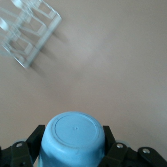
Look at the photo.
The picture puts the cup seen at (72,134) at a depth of 5.3in.
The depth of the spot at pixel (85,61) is 17.5in.
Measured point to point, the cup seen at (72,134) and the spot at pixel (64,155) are 0.9in apart.
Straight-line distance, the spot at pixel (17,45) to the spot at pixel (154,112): 20.9in.
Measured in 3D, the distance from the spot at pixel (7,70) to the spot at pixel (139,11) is 20.2in.
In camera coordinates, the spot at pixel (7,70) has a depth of 21.0in.
